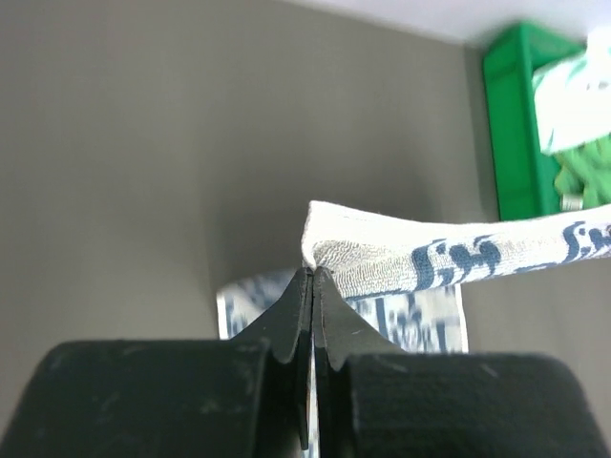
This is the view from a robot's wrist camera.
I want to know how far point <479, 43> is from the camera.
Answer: 462 millimetres.
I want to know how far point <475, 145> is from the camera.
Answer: 443 millimetres.
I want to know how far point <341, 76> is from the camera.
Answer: 347 millimetres.
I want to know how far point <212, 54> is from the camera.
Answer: 284 millimetres.
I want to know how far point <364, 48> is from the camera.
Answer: 366 millimetres.
